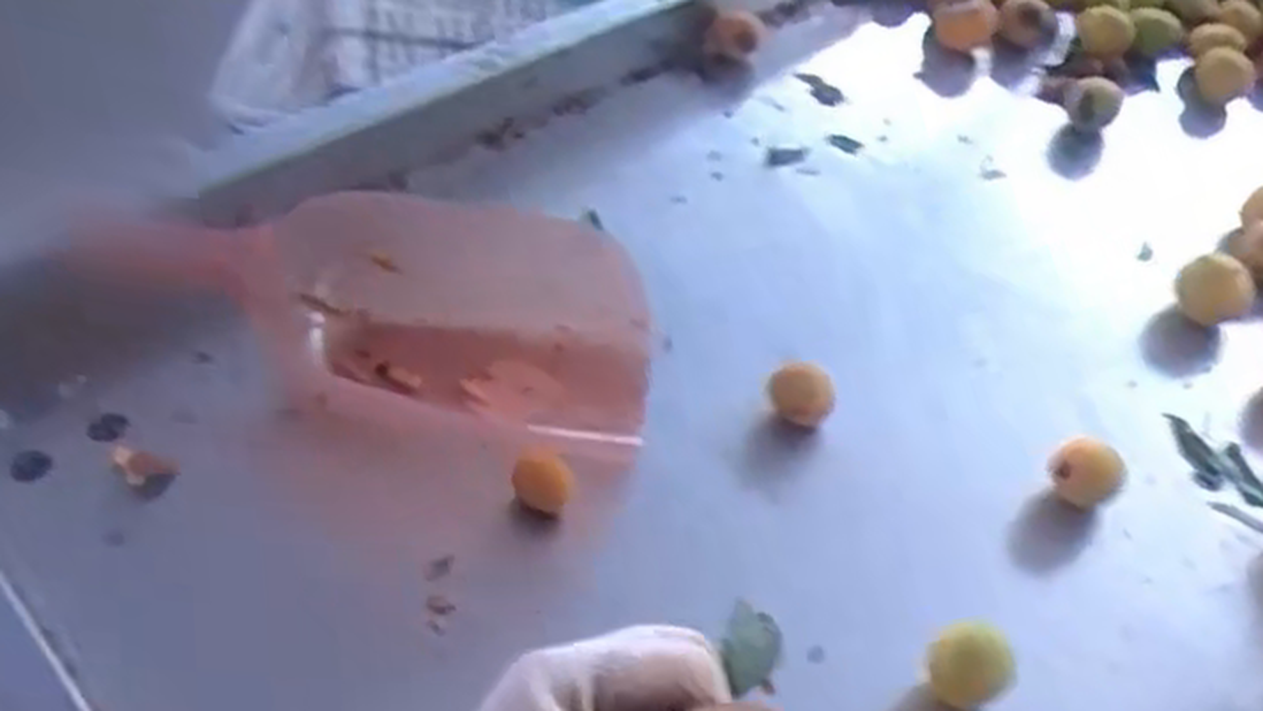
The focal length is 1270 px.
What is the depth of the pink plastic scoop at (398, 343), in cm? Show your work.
Opposite edges: (74, 253), (653, 347)
Physical size ≈ 31.4 cm
Size in the image = √((653 − 74)² + (347 − 253)²) = 587 px
Distance from the camera = focal length × physical size / size in the image = 1270 × 31.4 / 587 = 67.9 cm
